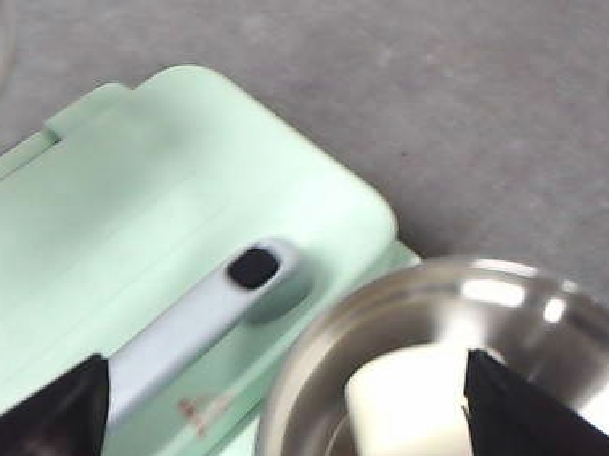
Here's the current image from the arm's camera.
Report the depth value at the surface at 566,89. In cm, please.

51.2 cm.

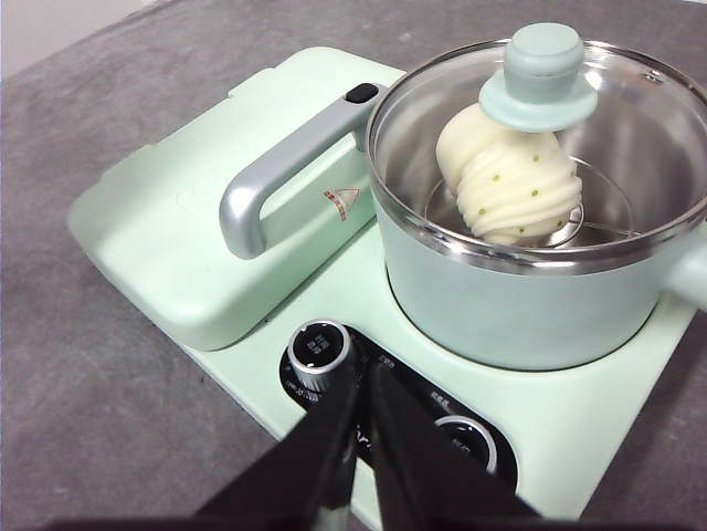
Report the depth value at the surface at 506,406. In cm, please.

24.2 cm.

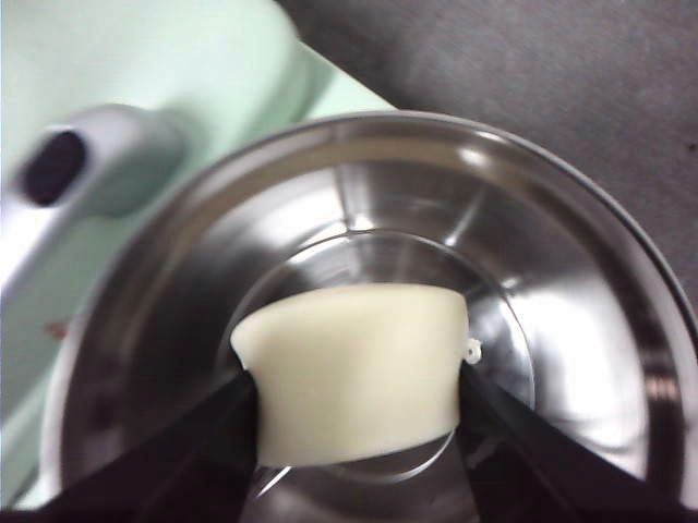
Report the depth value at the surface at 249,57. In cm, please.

17.3 cm.

